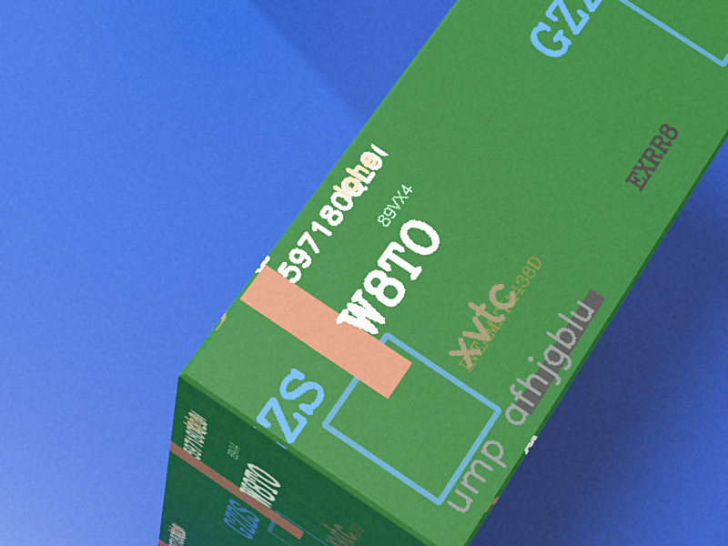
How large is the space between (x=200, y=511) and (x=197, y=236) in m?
0.164

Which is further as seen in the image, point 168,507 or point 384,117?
point 168,507

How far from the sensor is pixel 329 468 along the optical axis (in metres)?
0.292

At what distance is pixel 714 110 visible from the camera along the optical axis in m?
0.327

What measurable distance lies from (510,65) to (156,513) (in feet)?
0.740

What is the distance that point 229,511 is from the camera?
0.362 meters

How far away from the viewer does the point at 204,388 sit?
0.294 meters

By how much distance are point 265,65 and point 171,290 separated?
8.5 centimetres

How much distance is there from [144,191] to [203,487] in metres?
0.192

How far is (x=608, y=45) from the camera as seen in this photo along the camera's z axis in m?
0.329

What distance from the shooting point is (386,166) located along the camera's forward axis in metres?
0.313

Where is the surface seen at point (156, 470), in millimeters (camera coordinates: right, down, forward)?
(-63, 60, 502)

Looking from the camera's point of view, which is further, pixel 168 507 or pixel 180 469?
pixel 168 507

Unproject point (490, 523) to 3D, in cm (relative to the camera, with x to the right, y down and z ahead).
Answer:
(3.9, 7.7, 51.0)

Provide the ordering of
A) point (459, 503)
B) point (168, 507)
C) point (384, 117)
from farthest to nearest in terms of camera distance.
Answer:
1. point (168, 507)
2. point (384, 117)
3. point (459, 503)

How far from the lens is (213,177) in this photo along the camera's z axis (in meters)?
0.536

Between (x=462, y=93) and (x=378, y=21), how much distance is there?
9.79 inches

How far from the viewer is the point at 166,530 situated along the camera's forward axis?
424 millimetres

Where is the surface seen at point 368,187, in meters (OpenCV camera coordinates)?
(0.001, -0.016, 0.311)

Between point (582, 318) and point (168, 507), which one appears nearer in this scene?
point (582, 318)

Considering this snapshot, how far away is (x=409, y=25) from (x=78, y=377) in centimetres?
16.5

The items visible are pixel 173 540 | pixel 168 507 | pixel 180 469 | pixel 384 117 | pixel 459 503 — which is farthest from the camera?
pixel 173 540

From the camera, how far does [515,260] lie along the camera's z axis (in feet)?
1.018
